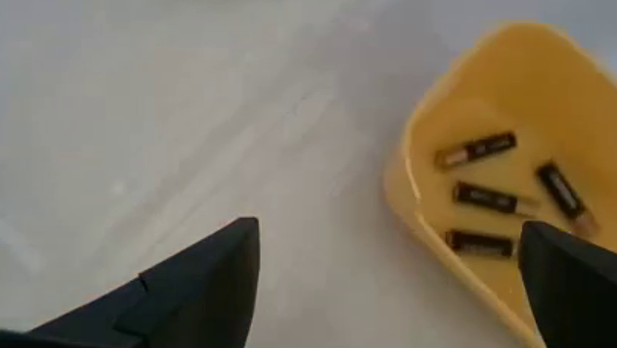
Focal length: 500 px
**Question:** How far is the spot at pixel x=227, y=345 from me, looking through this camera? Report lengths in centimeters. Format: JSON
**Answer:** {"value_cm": 9.1}

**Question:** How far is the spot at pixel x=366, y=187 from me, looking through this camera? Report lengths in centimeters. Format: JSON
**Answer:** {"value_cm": 24.0}

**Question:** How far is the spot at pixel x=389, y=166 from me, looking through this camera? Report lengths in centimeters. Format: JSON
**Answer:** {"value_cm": 21.7}

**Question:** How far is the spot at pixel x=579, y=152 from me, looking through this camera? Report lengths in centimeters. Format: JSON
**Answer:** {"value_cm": 24.2}

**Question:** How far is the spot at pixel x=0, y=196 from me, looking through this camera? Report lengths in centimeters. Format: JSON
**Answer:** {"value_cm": 21.4}

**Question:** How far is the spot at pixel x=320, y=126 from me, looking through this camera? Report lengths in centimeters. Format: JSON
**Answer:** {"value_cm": 24.5}

